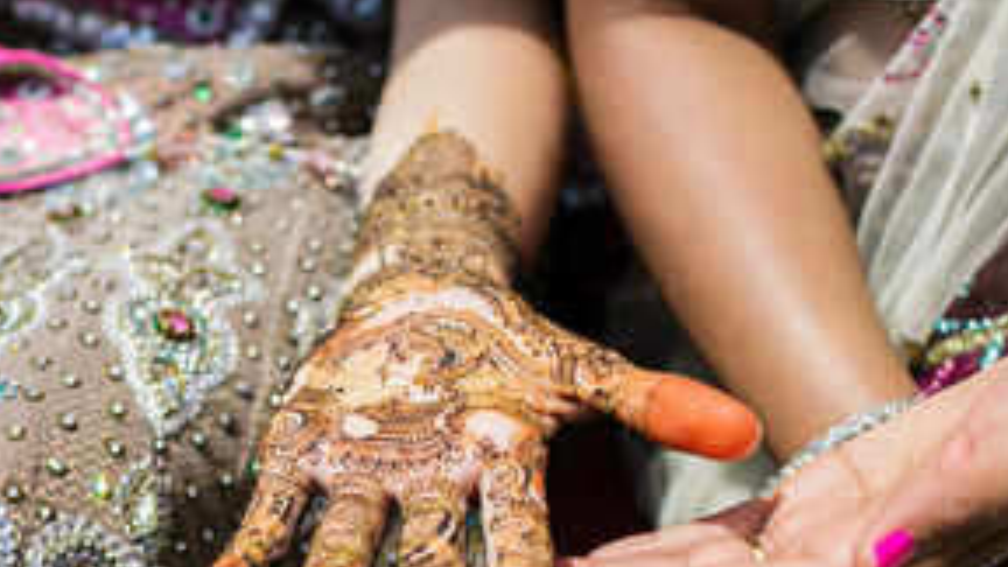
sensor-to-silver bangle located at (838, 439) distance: 71.1 cm
